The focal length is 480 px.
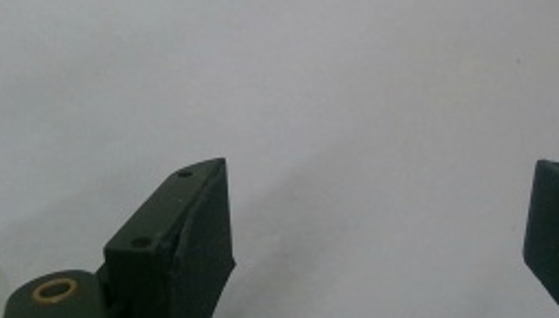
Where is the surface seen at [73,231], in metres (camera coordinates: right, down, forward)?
(-0.059, 0.021, 0.143)

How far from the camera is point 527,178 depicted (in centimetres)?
19.3

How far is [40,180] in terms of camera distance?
0.148 m

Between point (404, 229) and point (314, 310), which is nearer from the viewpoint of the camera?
point (314, 310)

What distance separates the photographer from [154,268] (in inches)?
2.72

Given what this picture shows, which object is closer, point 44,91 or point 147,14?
point 44,91

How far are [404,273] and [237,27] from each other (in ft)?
0.380

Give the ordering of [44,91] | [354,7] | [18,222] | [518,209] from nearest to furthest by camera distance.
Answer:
1. [18,222]
2. [44,91]
3. [518,209]
4. [354,7]

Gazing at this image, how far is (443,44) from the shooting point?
0.733ft

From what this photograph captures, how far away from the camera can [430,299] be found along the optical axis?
0.509 ft

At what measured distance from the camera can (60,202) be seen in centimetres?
14.6

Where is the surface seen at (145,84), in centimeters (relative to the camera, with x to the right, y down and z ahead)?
(-4.6, -2.6, 17.3)

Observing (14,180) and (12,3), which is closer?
(14,180)

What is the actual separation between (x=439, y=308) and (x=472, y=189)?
5.3 centimetres

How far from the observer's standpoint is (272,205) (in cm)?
16.1

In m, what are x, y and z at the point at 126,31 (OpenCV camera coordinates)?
(-0.055, -0.046, 0.183)

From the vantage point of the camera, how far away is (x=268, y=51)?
0.639ft

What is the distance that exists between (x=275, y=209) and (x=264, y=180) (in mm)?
11

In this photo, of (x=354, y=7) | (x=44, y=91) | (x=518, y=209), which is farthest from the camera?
(x=354, y=7)

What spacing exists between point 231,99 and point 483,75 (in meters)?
0.122

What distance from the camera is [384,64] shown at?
0.206 m

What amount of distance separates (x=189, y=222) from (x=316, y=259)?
0.270ft
